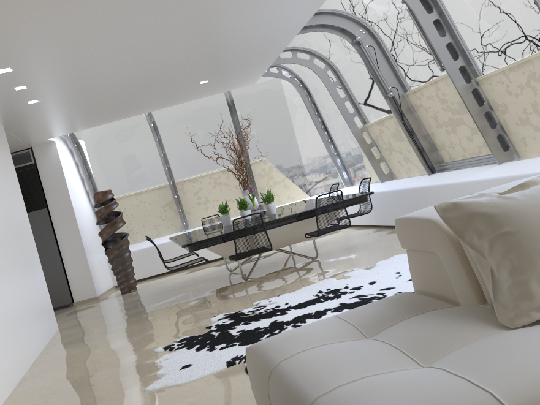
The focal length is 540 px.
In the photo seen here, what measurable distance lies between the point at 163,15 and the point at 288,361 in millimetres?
3730

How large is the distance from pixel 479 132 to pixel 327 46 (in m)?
3.01

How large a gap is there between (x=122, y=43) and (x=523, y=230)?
4466 millimetres

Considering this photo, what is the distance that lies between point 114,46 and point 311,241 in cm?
545

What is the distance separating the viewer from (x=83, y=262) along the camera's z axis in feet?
31.7

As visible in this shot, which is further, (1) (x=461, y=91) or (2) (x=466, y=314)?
(1) (x=461, y=91)

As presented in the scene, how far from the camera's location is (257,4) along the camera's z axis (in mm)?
5258

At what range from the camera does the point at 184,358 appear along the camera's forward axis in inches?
172

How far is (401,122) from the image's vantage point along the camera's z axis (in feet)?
24.8

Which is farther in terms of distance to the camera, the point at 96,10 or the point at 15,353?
the point at 15,353

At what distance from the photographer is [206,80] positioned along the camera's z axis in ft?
26.1

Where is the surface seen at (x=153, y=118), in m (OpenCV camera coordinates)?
(-2.21, -1.60, 10.33)

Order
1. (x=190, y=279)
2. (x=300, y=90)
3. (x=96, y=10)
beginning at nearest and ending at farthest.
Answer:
(x=96, y=10), (x=190, y=279), (x=300, y=90)

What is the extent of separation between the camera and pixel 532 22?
5.05 metres

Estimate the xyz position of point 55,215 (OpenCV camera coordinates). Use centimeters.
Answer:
(-379, 23, 964)

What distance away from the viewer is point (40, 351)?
6224mm

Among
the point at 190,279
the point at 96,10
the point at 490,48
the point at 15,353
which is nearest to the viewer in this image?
the point at 96,10

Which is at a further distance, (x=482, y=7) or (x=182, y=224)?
(x=182, y=224)

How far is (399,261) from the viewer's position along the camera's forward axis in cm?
586

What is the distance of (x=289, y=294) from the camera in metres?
5.72

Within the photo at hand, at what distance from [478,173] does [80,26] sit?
4560 millimetres

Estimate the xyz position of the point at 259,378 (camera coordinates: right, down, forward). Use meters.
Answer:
(-0.04, 0.73, 2.28)

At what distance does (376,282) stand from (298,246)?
4.38m
